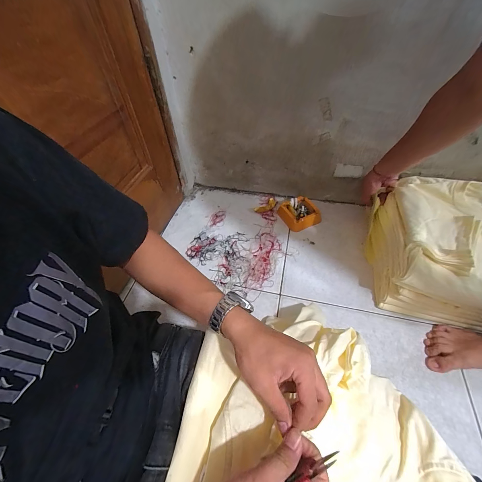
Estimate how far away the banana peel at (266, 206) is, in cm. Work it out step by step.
Edge pixels: (256, 213), (275, 198)
Physical size ≈ 8.4 cm
Apparent size = sqrt((275 - 256)^2 + (213 - 198)^2) = 24 px
Focal length ≈ 240 px
Depth = focal length * physical size / apparent size = 240 * 8.4 / 24 = 84.0 cm
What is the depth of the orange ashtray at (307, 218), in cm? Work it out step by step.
Edge pixels: (282, 220), (316, 206)
Physical size ≈ 12.5 cm
Apparent size = sqrt((316 - 282)^2 + (220 - 206)^2) = 37 px
Depth = focal length * physical size / apparent size = 240 * 12.5 / 37 = 81.1 cm
